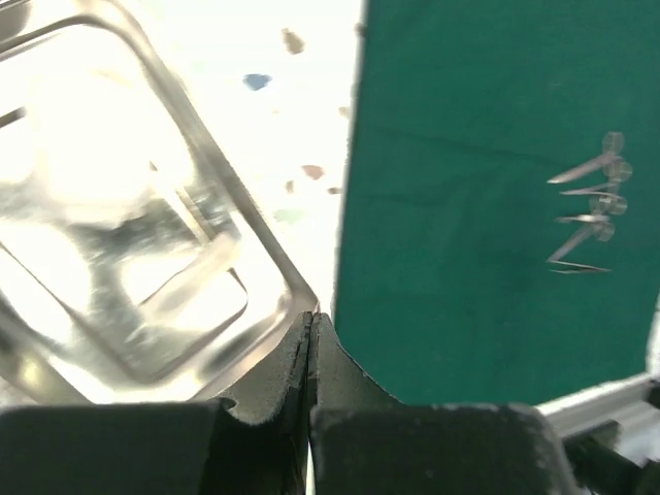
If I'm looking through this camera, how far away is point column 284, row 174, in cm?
28.7 cm
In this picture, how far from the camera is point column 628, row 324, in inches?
23.4 in
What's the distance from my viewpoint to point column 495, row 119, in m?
0.380 m
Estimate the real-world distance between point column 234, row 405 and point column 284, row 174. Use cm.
23.3 cm
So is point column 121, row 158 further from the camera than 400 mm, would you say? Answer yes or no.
no
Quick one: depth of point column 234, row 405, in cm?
7.0 cm
